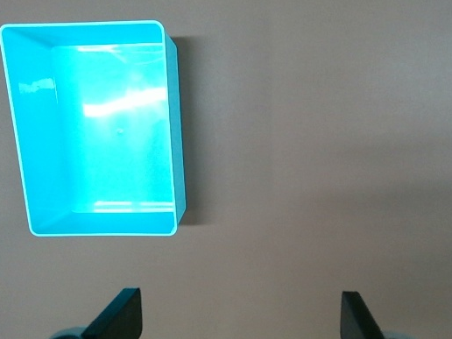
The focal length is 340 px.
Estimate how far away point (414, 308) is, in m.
0.66
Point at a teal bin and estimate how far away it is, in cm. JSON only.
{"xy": [94, 86], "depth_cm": 59.2}
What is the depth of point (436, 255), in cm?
63.8
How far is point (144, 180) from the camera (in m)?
0.62
